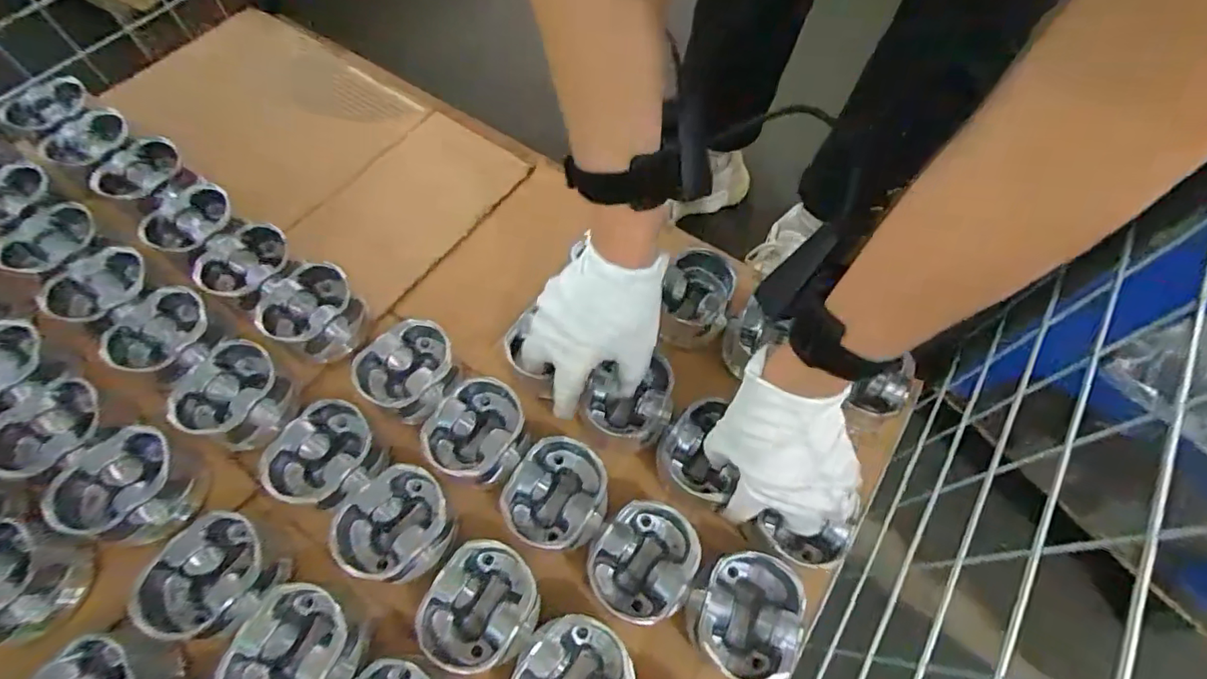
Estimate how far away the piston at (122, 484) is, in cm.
42.9
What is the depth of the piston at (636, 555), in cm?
41.7
